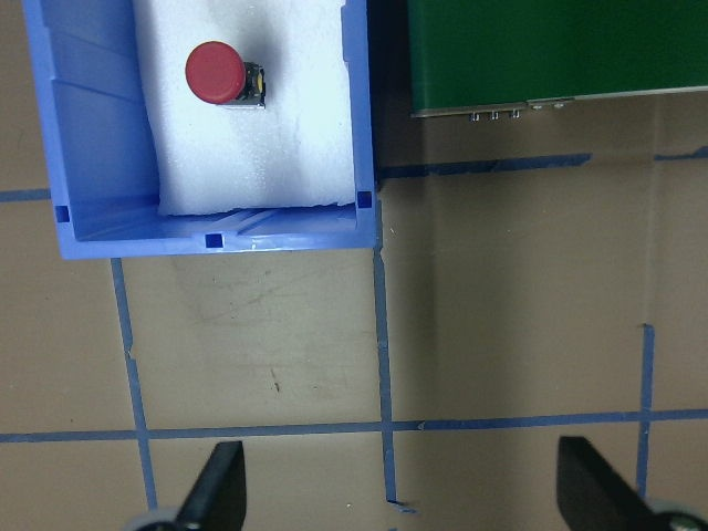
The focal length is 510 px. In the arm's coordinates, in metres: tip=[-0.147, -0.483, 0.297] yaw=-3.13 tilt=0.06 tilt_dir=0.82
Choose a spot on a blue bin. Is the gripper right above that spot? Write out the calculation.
Blue bin: at (104, 181)
Where the gripper would land: (386, 278)
Offset right in the image ≈ -0.197 m
Offset up in the image ≈ 0.091 m
Image right, in the arm's axes = (cos(yaw), sin(yaw)) = (cos(-3.13), sin(-3.13)) = (-1.000, -0.012)
Image up, in the arm's axes = (-sin(yaw), cos(yaw)) = (0.012, -1.000)
Move = offset right × image right + offset up × image up = -0.197 × (-1.000, -0.012) + 0.091 × (0.012, -1.000) = (0.198, -0.089) m
Goal = tip + move = (-0.147, -0.483) + (0.198, -0.089) = (0.051, -0.572) m
Distance to move = √(0.198² + (-0.089)²) = 0.217 m
Lined up (within 0.02 m)? 0.217 ≥ 0.02, so no
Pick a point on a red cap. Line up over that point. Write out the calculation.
Red cap: at (215, 71)
Where the gripper would land: (386, 278)
Offset right in the image ≈ -0.107 m
Offset up in the image ≈ 0.158 m
Image right, in the arm's axes = (cos(yaw), sin(yaw)) = (cos(-3.13), sin(-3.13)) = (-1.000, -0.012)
Image up, in the arm's axes = (-sin(yaw), cos(yaw)) = (0.012, -1.000)
Move = offset right × image right + offset up × image up = -0.107 × (-1.000, -0.012) + 0.158 × (0.012, -1.000) = (0.109, -0.157) m
Goal = tip + move = (-0.147, -0.483) + (0.109, -0.157) = (-0.038, -0.640) m
Distance to move = √(0.109² + (-0.157)²) = 0.191 m
Lined up before moving (within 0.02 m)? 0.191 ≥ 0.02, so no
